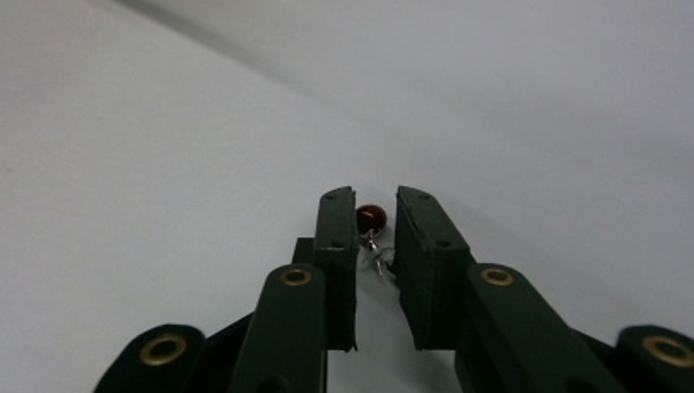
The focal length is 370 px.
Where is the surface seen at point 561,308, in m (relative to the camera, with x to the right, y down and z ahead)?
(0.058, 0.031, 0.102)

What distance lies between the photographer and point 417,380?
9.6 centimetres

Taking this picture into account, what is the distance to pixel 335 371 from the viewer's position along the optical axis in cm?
9.8

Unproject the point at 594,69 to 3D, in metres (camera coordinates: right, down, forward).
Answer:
(0.094, -0.048, 0.140)

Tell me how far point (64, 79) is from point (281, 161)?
0.109 m

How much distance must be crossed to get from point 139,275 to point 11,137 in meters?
0.088

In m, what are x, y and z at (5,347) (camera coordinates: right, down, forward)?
(-0.098, 0.044, 0.106)

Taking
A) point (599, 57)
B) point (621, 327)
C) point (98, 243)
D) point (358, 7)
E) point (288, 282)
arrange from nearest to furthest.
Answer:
1. point (288, 282)
2. point (621, 327)
3. point (98, 243)
4. point (599, 57)
5. point (358, 7)

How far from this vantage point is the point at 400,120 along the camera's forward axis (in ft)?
0.442

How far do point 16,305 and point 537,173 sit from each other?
0.168 meters

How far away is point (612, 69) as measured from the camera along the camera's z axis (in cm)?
14.0

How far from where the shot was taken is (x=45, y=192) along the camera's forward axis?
0.427 feet

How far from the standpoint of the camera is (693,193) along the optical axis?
0.377ft

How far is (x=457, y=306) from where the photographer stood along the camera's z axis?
73 millimetres

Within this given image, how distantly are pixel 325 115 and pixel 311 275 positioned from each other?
84 millimetres

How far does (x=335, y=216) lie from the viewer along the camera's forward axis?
0.271 feet

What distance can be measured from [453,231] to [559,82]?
9.9cm

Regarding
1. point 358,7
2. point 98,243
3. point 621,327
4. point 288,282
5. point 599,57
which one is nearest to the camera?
point 288,282

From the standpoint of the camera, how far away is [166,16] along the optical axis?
17.2 cm

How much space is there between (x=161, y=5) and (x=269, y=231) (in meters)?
0.134

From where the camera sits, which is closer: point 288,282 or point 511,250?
point 288,282

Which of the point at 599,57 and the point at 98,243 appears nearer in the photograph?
the point at 98,243

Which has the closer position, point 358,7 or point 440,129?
point 440,129
